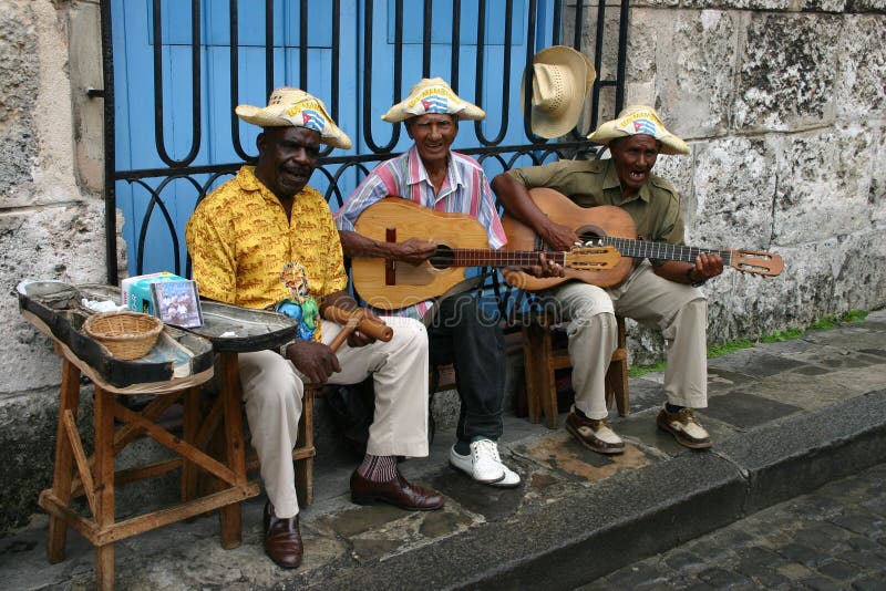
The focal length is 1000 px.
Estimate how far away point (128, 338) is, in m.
2.68
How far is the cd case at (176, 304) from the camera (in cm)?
290.2
